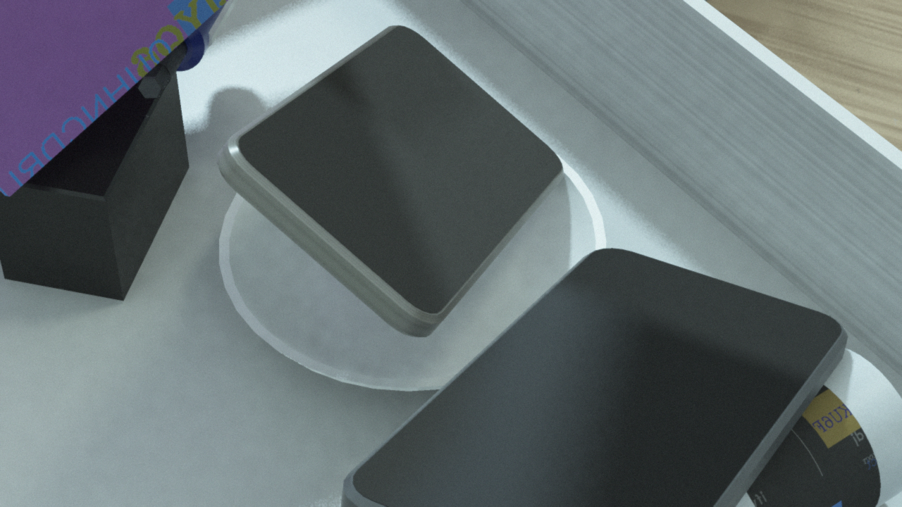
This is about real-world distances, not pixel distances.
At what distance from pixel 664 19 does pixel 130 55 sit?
0.16 metres

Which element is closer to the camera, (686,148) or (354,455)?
(354,455)

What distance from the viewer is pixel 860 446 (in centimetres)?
54.4

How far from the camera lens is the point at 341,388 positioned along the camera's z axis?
61.0 centimetres

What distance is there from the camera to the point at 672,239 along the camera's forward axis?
2.134ft

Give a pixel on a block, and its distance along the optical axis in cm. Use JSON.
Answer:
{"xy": [99, 199], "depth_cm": 60.3}

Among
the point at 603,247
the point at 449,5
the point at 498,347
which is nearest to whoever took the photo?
the point at 498,347

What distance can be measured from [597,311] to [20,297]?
0.621ft

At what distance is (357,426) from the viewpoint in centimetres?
60.0

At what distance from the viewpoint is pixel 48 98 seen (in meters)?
0.59

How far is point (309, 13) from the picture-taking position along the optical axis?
72.8 centimetres

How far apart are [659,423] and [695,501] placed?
0.03 meters

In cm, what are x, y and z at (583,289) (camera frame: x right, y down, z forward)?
(3.5, 0.9, 55.9)

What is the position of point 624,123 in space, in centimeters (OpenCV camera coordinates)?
(5.6, -4.2, 67.7)

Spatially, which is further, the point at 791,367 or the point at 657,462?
the point at 791,367

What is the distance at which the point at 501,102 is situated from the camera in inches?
27.37

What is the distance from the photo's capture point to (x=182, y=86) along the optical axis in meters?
0.70

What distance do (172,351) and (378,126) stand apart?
0.10 m
